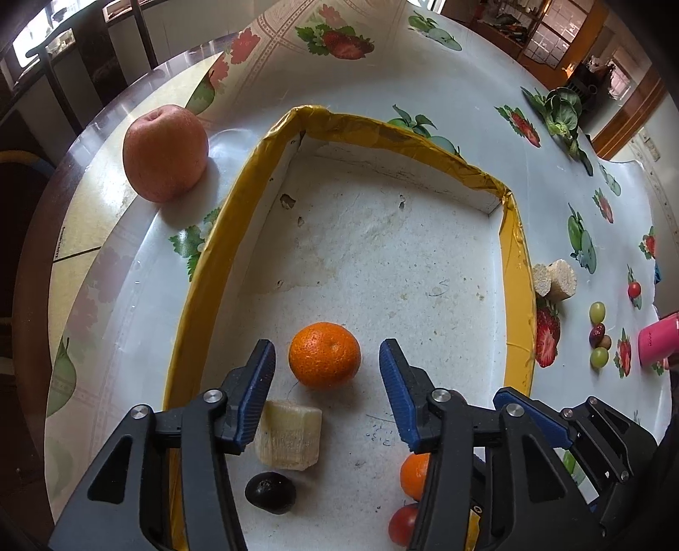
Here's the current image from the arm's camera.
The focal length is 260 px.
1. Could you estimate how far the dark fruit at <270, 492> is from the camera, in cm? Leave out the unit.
10
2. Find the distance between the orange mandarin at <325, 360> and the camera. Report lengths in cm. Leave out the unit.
12
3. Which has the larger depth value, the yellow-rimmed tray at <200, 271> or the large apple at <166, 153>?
large apple
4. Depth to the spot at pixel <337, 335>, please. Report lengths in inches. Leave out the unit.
5
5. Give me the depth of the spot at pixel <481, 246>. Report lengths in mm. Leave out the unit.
185
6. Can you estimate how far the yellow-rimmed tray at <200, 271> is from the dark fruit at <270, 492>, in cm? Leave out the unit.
12
